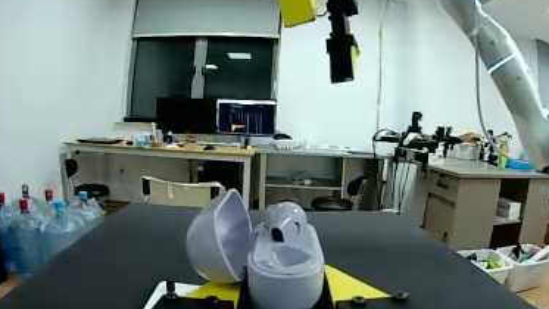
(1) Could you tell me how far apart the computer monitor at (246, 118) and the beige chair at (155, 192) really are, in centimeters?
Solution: 137.2
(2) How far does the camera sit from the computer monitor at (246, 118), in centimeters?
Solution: 270.0
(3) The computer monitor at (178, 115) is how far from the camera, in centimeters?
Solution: 262.9
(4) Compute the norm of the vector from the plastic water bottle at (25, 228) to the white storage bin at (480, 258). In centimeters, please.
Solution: 263.2
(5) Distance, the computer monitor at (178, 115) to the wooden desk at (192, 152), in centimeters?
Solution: 63.0
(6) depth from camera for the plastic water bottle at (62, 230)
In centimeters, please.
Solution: 130.3
